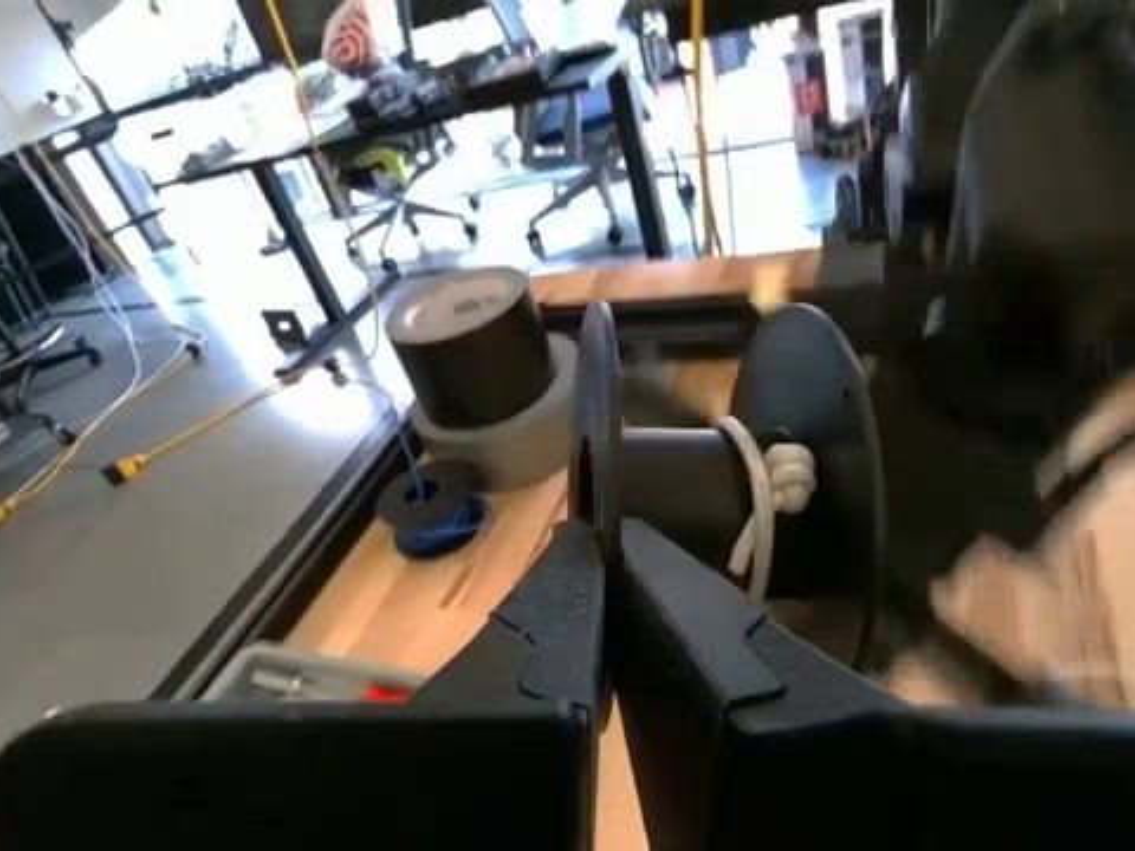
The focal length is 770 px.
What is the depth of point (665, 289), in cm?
69.1
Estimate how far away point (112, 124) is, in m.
3.98
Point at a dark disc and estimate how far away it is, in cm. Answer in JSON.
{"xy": [597, 379], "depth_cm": 12.7}
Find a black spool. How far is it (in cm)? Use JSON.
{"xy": [467, 332], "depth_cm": 49.6}
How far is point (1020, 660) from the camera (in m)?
0.34
